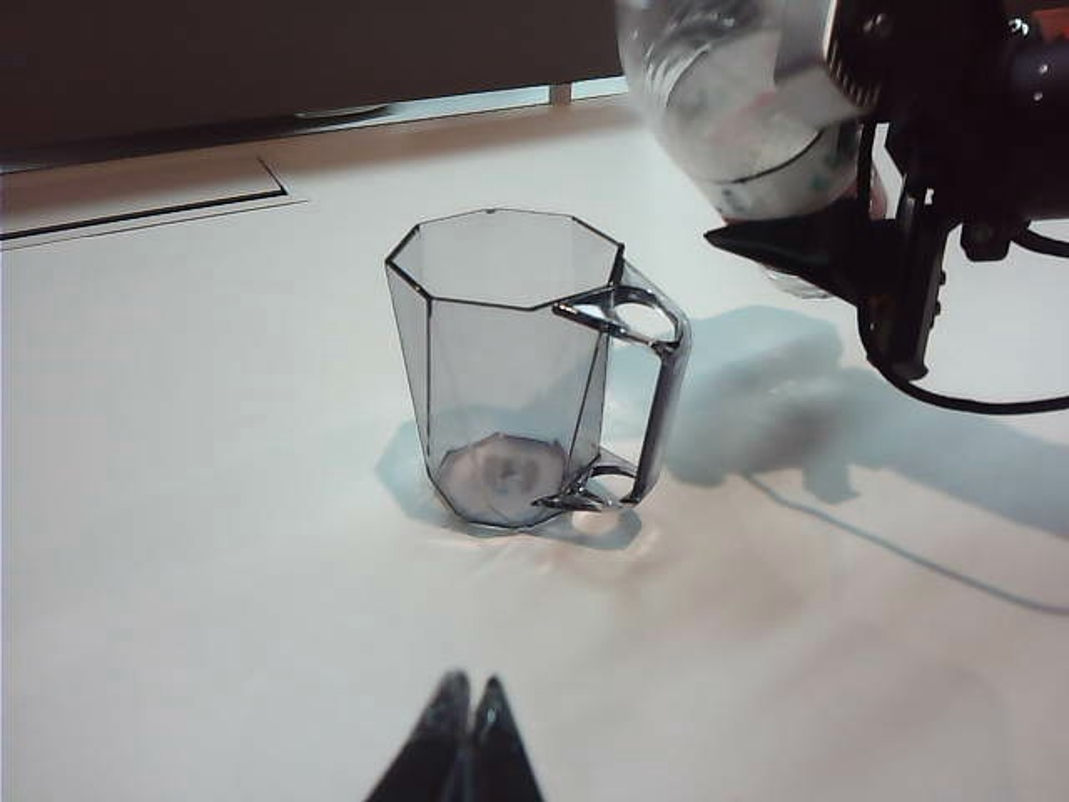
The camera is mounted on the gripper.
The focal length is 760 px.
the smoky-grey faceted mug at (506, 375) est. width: 10.0 centimetres
